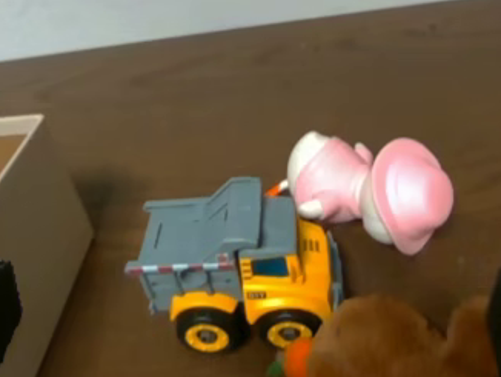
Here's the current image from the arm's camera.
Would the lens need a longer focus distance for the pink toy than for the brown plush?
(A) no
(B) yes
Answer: B
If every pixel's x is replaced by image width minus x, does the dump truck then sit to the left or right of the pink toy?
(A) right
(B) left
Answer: A
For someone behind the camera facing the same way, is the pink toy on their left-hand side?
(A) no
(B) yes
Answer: A
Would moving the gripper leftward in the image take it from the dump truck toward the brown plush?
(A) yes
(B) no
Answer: B
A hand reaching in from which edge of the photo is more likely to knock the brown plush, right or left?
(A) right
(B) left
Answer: A
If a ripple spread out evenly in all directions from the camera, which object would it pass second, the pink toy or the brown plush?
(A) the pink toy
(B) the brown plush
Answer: A
